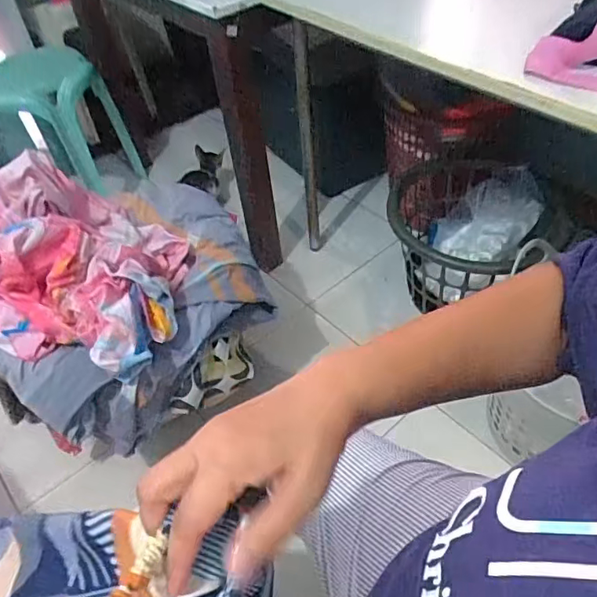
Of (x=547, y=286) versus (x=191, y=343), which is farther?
(x=191, y=343)

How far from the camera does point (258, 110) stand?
126.7 cm

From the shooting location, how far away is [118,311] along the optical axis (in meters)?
0.807

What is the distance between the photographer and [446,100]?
1.157 meters

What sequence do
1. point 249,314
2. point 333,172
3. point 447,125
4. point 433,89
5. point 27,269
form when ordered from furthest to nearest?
point 333,172 → point 447,125 → point 433,89 → point 249,314 → point 27,269

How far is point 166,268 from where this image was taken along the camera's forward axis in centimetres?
101.4

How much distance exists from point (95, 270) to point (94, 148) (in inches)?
37.52

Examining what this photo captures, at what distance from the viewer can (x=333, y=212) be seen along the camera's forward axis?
1.682 metres

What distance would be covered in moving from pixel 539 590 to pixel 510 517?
0.120 feet

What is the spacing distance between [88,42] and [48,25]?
4.29 inches

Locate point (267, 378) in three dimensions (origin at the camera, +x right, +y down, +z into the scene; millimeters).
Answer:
(-68, 179, 1180)

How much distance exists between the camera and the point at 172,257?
3.315 ft

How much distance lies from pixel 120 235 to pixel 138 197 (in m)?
0.109

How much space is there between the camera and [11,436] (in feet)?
3.548

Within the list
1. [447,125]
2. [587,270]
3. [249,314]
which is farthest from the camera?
[447,125]

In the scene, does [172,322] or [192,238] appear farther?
[192,238]

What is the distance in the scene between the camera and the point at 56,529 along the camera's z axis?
0.580 metres

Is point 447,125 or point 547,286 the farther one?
point 447,125

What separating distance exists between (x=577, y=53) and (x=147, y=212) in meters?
0.784

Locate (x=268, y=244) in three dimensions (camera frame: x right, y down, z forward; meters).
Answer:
(-0.083, -0.151, 1.496)

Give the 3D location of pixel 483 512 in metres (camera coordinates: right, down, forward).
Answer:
(0.093, 0.107, 0.261)

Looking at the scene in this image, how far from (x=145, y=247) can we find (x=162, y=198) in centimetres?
11.4

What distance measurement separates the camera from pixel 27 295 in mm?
890
